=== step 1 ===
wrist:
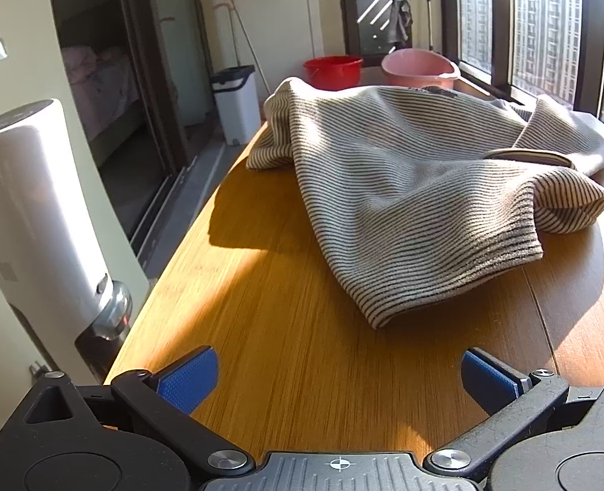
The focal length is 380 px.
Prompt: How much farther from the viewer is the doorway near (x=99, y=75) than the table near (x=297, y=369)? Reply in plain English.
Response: By about 61.0 inches.

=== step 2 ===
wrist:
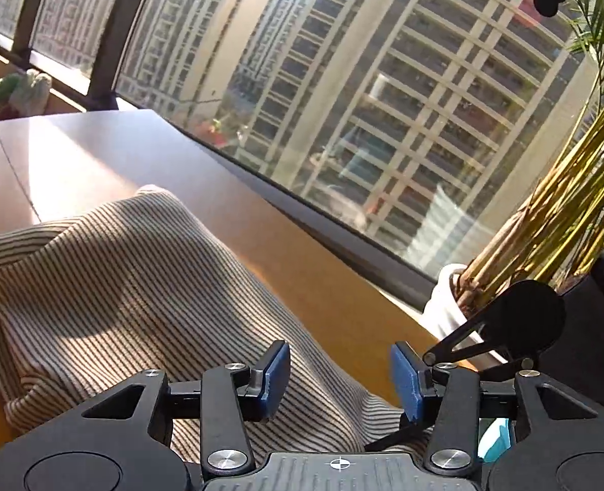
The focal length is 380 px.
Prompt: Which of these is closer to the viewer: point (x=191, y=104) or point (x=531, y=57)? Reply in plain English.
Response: That's point (x=531, y=57).

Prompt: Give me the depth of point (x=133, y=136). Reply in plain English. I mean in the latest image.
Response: Roughly 17.3 inches.

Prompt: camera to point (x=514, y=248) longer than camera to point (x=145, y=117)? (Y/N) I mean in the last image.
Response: Y

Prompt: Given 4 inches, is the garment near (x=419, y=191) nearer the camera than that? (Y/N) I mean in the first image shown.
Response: N

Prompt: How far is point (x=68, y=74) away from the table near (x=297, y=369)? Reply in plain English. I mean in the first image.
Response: Somewhere around 77.3 inches.

